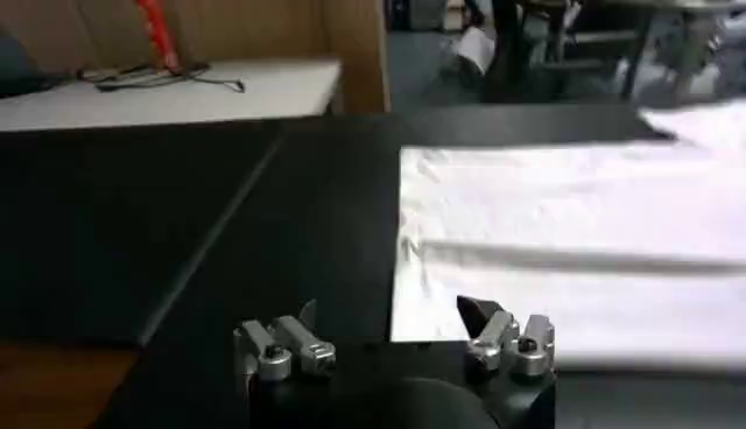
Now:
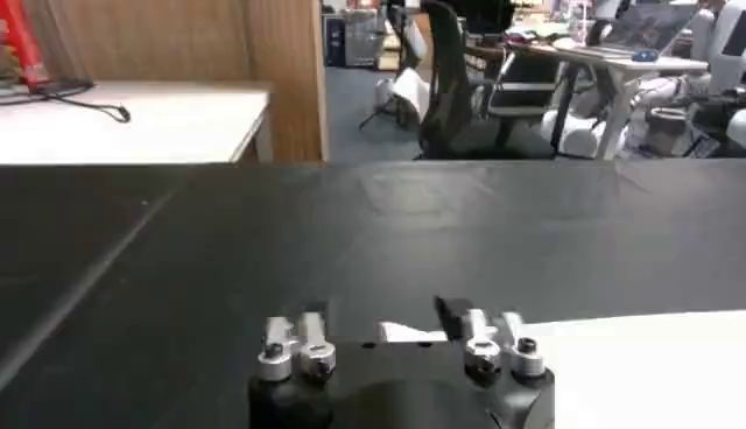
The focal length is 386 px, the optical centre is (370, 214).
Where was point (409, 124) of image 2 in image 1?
[474, 86]
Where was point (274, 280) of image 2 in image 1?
[353, 176]
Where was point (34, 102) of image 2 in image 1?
[175, 82]
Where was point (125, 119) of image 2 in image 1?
[241, 90]
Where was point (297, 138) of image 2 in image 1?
[365, 100]
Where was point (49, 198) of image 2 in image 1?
[214, 141]
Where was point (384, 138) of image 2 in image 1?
[448, 101]
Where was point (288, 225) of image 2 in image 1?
[360, 150]
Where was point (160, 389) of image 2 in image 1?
[301, 218]
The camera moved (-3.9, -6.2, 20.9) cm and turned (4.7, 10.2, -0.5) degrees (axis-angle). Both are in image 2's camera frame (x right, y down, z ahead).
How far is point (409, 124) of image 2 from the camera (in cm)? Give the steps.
Match in image 1: (474, 86)
Lens distortion: small
Without the rotation = (474, 86) rotated by (-4.7, -10.2, 0.5) degrees = (402, 124)
Disparity in x = 402 - 409 = -7 px, too small to triangulate
Estimated depth ≈ 356.3 cm
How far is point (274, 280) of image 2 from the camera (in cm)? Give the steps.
Match in image 1: (353, 176)
Lens distortion: small
Without the rotation = (353, 176) rotated by (-4.7, -10.2, 0.5) degrees = (283, 207)
Disparity in y = 207 - 280 = -73 px
Pixels from centre = 207 - 214 = -7 px
Depth = (focal length · move down - pixels from centre · move ahead) / disparity = (386 · (-6.2) - (-7) · 20.9) / (-73) = (-2393.2 - (-146.3)) / (-73) = -2246.9 / (-73) = 30.8 cm
